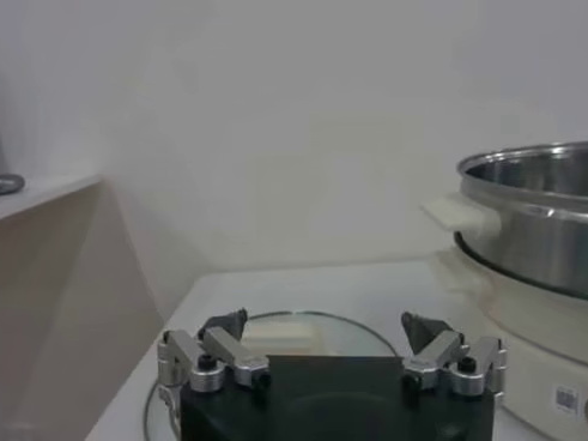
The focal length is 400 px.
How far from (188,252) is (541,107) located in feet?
2.153

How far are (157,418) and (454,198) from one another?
14.57 inches

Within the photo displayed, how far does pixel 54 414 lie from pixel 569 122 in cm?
116.4

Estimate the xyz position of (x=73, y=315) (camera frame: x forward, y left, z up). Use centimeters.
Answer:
(80.6, 44.4, -19.2)

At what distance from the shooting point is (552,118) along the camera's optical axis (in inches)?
24.55

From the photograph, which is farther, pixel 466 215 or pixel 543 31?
pixel 543 31

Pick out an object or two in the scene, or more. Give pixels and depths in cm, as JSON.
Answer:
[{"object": "steamer", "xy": [585, 227], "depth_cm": 25.6}]

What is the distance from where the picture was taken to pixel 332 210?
2.292 feet

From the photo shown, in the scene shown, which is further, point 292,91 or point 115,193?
point 115,193

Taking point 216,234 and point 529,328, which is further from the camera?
point 216,234

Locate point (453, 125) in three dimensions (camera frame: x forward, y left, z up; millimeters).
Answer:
(642, -263, 157)

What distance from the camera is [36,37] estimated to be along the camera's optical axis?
2.210 feet

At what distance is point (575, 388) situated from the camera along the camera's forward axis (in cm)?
28.4

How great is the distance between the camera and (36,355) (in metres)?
0.839

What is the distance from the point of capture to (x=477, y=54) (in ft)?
2.006

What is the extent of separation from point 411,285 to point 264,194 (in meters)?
0.294

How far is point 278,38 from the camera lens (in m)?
0.635

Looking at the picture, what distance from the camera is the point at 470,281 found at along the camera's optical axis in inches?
13.18
